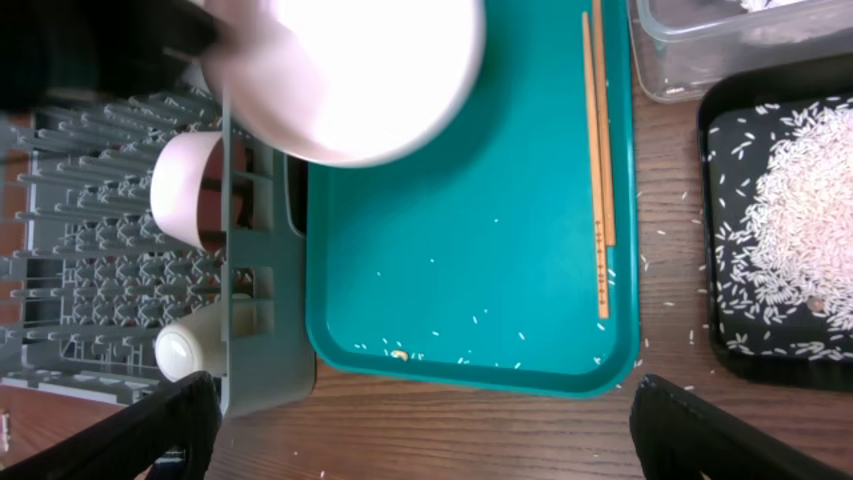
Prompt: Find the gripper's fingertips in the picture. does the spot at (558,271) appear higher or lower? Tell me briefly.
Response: The spot at (558,271) is higher in the picture.

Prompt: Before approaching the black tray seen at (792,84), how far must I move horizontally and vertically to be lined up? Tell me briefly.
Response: 0.229 m to the right and 0.047 m up.

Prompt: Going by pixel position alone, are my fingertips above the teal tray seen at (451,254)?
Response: No.

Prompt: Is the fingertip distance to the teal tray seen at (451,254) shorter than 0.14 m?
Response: no

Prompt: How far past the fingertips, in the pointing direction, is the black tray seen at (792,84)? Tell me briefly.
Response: Approx. 0.213 m.

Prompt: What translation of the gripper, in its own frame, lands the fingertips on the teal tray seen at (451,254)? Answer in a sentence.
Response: It's 0.023 m to the right, 0.101 m down and 0.272 m forward in the gripper's frame.

